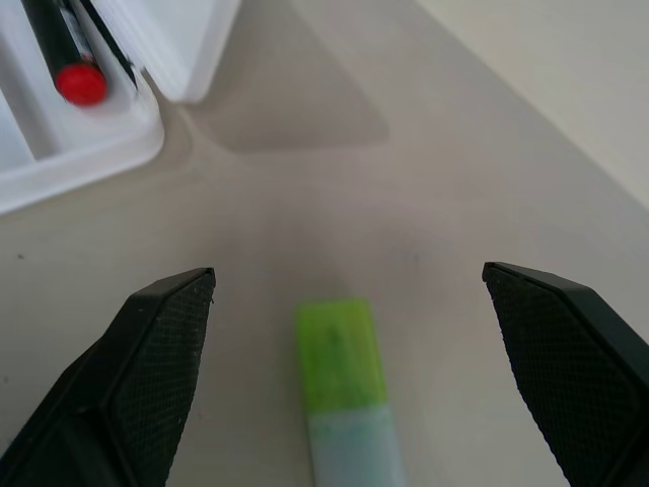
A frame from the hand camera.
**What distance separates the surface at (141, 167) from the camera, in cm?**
Estimated at 15.8 centimetres.

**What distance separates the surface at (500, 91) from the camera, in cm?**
Estimated at 22.8 centimetres.

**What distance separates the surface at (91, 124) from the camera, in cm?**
Estimated at 16.2 centimetres.

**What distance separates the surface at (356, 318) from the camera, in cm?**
Estimated at 14.0 centimetres.

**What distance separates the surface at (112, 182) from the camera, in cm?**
Estimated at 15.4 centimetres.

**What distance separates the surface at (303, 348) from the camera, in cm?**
Estimated at 13.2 centimetres.

